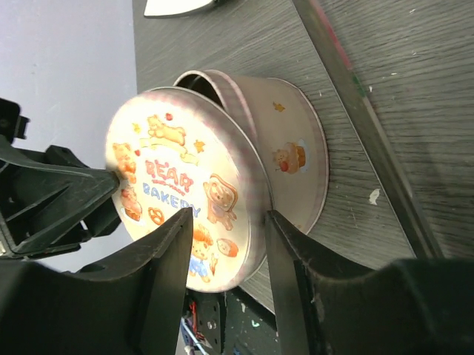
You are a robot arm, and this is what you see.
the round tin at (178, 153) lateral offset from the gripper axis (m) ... left by 0.027
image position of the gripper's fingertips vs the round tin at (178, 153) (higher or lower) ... lower
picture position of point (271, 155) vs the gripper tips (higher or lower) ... higher
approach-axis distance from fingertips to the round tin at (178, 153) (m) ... 0.031
